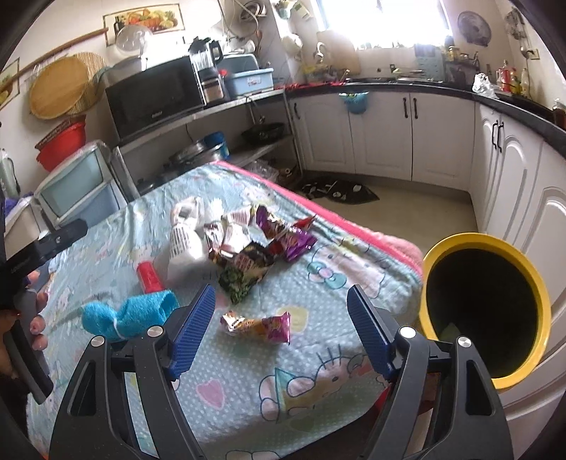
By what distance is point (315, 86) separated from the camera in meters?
1.173

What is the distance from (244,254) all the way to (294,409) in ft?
0.590

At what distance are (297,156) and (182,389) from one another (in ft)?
5.333

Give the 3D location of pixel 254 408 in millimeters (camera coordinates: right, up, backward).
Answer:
(-23, -149, -138)

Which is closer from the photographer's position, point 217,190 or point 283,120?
point 217,190

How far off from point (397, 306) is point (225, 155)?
122.0cm

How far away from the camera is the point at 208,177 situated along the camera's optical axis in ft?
1.973

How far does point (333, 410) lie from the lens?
17.9 cm

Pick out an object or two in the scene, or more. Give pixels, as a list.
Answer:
- yellow-rimmed bin [531,283]

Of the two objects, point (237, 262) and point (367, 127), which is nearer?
point (237, 262)

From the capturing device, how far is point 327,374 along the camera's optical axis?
0.156 m

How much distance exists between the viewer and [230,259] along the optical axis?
0.260 metres

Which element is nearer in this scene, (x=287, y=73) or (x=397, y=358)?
(x=397, y=358)

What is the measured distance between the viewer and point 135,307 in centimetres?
20.3

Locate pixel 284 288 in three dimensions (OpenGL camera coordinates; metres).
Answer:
(0.003, -0.064, -0.242)

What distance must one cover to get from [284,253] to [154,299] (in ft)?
0.559

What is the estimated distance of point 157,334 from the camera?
0.068 meters

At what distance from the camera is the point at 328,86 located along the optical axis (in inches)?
44.37
